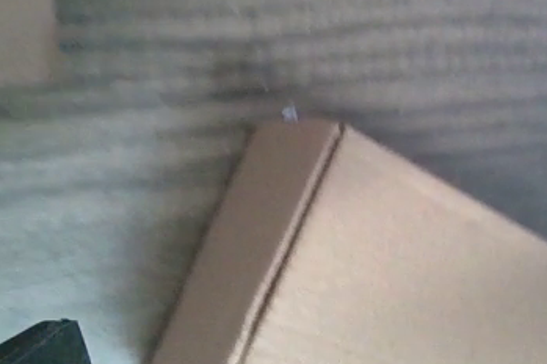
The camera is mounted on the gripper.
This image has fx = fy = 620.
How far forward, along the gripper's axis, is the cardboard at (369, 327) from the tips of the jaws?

Approximately 2.6 in

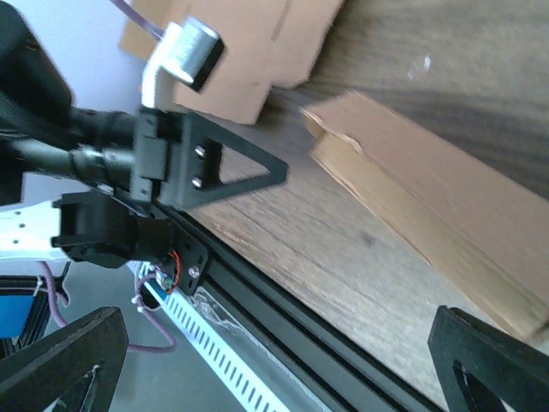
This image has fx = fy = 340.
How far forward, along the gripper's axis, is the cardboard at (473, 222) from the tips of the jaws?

Approximately 2.9 in

